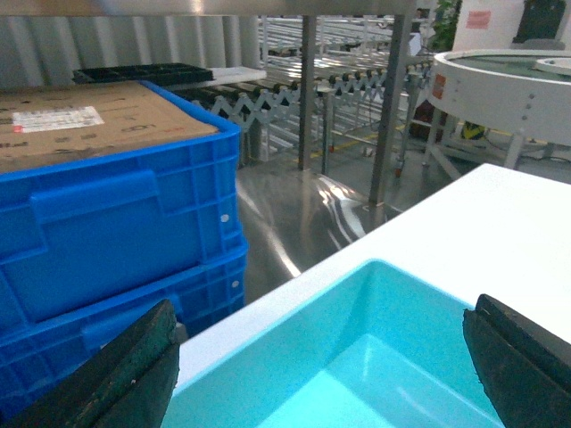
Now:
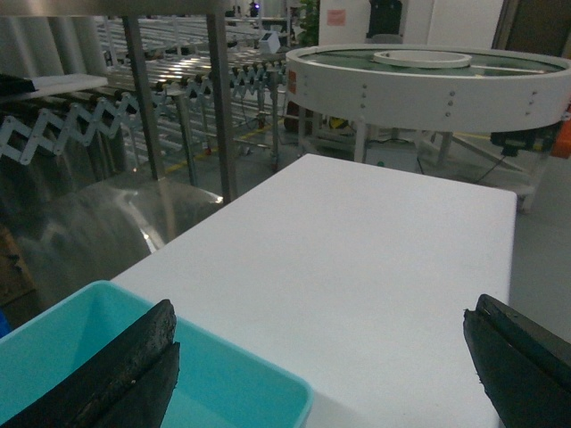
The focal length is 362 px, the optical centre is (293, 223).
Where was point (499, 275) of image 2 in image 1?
out of view
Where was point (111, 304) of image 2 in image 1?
[384, 284]
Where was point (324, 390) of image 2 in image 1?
out of view
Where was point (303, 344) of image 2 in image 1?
hidden
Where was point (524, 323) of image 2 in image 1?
on the gripper
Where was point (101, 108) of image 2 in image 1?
[262, 99]
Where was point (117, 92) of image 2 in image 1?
[276, 85]
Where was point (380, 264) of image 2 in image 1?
out of view
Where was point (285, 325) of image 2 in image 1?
hidden
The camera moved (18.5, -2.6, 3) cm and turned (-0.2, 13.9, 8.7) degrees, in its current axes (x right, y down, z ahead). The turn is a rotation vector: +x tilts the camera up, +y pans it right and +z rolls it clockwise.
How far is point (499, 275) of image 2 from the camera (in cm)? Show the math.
Match in image 1: out of view, so can't triangulate
Estimated depth ≈ 51.3 cm
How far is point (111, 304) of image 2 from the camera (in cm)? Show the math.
Match in image 1: (384, 284)
Lens distortion: small
Corrected for the turn = (384, 284) rotated by (0.2, -13.9, -8.7) degrees = (302, 273)
Shift in x = 302 - 111 = 191 px
Pixels from centre = 302 - 293 = 9 px
Depth = (focal length · move right - pixels from centre · move ahead) / shift = (362 · 18.5 - 9 · 3) / 191 = (6697 - 27) / 191 = 6670 / 191 = 34.9 cm
